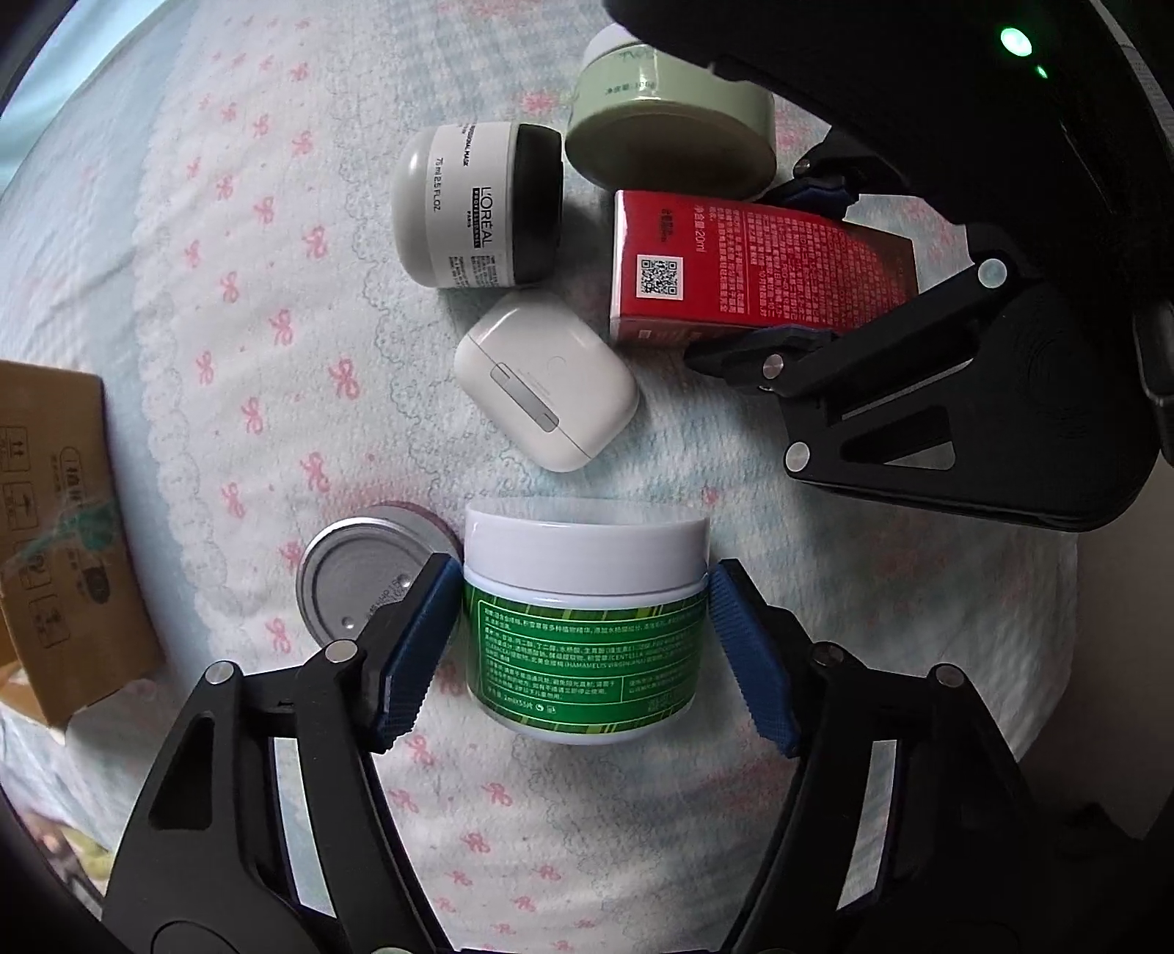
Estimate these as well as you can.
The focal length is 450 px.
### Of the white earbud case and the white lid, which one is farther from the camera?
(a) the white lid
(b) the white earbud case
(b)

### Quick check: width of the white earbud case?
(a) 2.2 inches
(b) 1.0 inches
(a)

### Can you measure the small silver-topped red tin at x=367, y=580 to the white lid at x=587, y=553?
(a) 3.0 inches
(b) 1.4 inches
(a)

